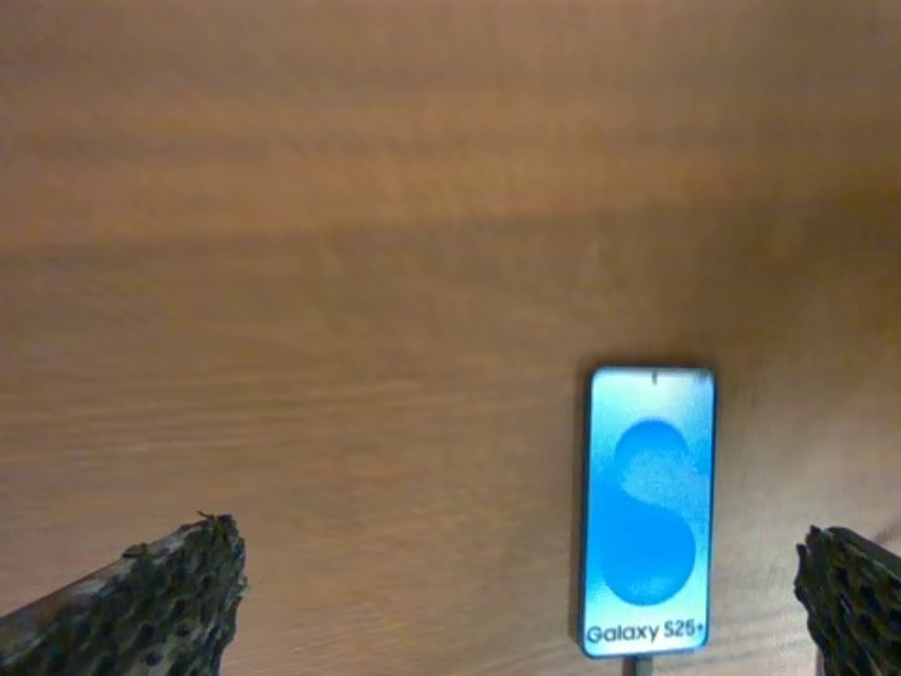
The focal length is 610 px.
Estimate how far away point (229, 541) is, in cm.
9.4
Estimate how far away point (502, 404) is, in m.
0.333
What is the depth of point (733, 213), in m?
0.365
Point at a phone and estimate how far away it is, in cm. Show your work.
Position in the image: (650, 449)
Edge pixels: (586, 510), (710, 514)
Span in pixels = sqrt((710 - 586)^2 + (514 - 510)^2) = 124 px
True span ≈ 7.3 cm
Distance from the camera = focal length * true span / span in pixels = 610 * 7.3 / 124 = 35.9 cm
